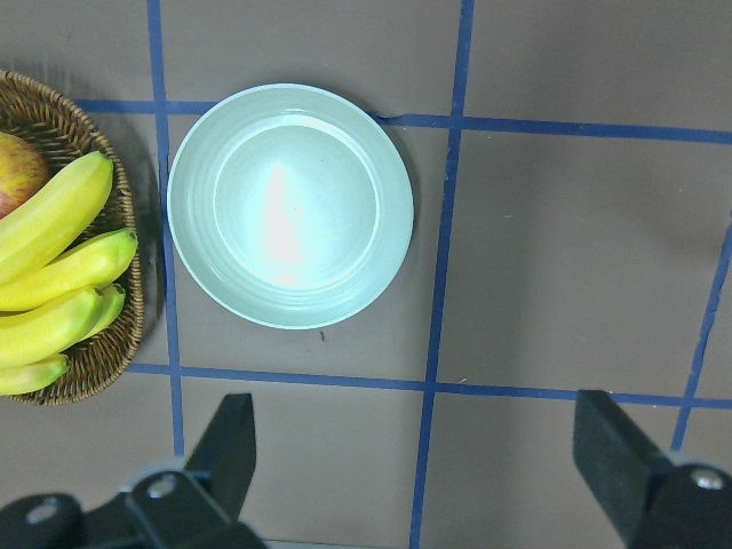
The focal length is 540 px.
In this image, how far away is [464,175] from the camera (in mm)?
440

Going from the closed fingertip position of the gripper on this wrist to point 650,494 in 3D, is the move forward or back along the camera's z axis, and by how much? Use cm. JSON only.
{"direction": "back", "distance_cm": 5.4}

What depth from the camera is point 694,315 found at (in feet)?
1.54

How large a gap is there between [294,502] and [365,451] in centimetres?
9.6

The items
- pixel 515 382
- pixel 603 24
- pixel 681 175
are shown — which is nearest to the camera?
pixel 603 24

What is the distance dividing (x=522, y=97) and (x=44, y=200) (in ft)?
1.20

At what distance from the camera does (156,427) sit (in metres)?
0.52

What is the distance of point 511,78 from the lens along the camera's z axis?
16.38 inches

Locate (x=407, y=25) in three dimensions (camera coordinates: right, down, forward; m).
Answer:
(0.025, -0.188, 0.407)

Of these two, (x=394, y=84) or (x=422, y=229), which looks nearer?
(x=394, y=84)

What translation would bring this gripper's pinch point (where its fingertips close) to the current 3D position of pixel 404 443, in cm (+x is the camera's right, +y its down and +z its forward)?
(1.7, 12.7, 36.0)

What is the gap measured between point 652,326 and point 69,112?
20.13 inches

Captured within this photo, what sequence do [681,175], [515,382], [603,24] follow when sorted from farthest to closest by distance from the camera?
[515,382]
[681,175]
[603,24]

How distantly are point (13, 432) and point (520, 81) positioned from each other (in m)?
0.58

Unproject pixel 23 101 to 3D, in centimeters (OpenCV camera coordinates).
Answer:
(-27.3, -13.3, 41.3)

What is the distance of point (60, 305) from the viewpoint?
0.40 m

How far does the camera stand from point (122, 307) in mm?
453

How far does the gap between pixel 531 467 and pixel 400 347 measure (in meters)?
0.18

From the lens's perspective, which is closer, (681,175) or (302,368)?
(681,175)

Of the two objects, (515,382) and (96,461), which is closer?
(515,382)

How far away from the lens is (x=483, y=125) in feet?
1.40

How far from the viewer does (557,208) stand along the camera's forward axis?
0.45 metres

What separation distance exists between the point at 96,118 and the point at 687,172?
0.48 metres

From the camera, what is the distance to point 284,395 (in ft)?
1.66

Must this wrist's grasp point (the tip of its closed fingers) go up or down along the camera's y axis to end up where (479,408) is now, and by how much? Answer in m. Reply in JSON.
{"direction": "down", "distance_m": 0.090}

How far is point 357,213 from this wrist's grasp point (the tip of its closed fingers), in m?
0.30

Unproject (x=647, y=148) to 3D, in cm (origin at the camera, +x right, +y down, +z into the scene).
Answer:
(21.9, -10.0, 42.8)
